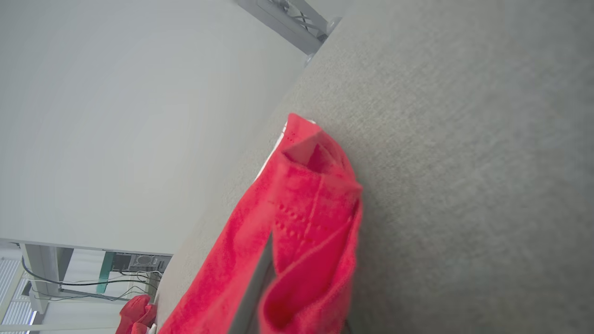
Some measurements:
foreground pick, the surface at (373, 205) vs the surface at (490, 234): the surface at (490, 234)
depth at the surface at (237, 41): 43.2 centimetres
depth at the surface at (328, 99): 16.9 centimetres
